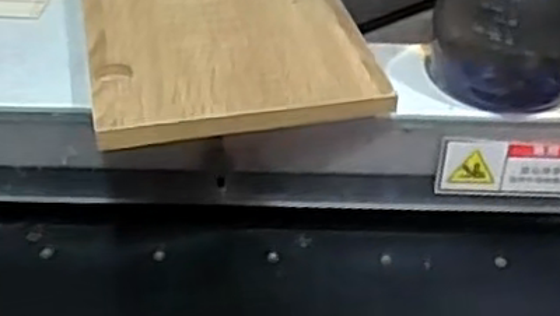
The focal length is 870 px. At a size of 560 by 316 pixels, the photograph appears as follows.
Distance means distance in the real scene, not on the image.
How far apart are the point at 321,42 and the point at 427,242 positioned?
0.175 metres

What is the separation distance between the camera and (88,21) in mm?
639

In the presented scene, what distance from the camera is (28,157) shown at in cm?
61.8

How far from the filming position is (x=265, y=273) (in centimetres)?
62.2

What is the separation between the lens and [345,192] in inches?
25.18

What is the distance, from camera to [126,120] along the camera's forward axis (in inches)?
21.35

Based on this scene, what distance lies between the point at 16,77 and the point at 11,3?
0.113 m

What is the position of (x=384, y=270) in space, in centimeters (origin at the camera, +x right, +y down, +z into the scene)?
(7.5, 8.0, 63.4)

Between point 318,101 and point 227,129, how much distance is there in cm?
6.3

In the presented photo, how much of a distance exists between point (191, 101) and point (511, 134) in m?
0.222

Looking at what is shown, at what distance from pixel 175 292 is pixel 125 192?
84 millimetres

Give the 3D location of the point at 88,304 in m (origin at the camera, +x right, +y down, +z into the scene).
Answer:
(-0.134, 0.102, 0.616)

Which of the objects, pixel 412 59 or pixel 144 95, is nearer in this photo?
pixel 144 95

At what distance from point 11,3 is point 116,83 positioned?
19.6 cm

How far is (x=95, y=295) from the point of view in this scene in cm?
62.1

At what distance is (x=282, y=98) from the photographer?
567mm

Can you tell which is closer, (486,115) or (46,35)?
(486,115)

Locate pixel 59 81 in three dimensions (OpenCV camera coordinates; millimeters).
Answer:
(-160, -55, 626)

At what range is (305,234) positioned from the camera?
66.9 cm

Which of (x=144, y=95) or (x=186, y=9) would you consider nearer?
(x=144, y=95)

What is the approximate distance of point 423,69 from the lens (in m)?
0.649
